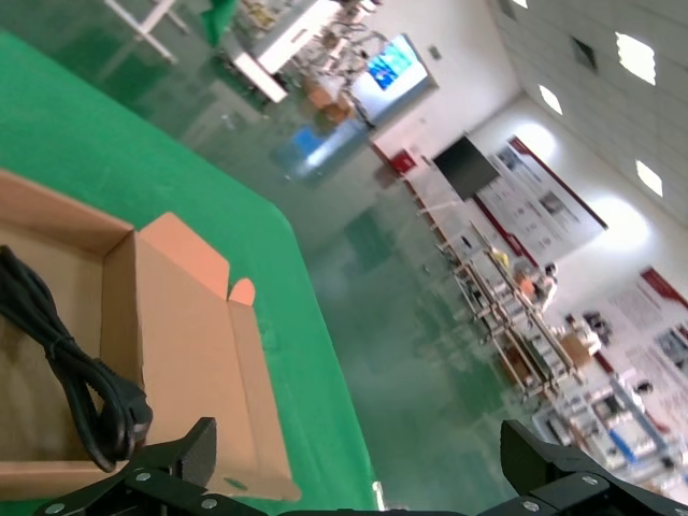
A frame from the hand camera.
please estimate depth for the spot at pixel x=439, y=399
Report lengths in feet. Answer in JSON.
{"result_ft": 10.6}
If I'm looking through this camera, how far away is the spot at pixel x=323, y=115? Report lengths in feet. Answer in JSON.
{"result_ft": 19.7}
Let me know whether the spot at pixel x=528, y=68 is farther from the camera than 13 feet. Answer in JSON.
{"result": true}
Estimate the distance between the camera and the spot at pixel x=525, y=220. Report lengths in feet. Answer in JSON.
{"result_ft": 19.6}
How far does the camera sit from the spot at pixel x=443, y=448? Report lengths in feet. Answer in JSON.
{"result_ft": 9.2}
i need the depth for the spot at pixel x=428, y=281
Report lengths in feet. Answer in JSON.
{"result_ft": 16.2}
Less than 8 feet from the camera: is that where the spot at pixel x=488, y=462 is? Answer in JSON.
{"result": false}
Tell me how far it is between the spot at pixel x=428, y=281 and the spot at pixel x=439, y=399. Report lengths in feet. Answer in JSON.
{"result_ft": 6.3}
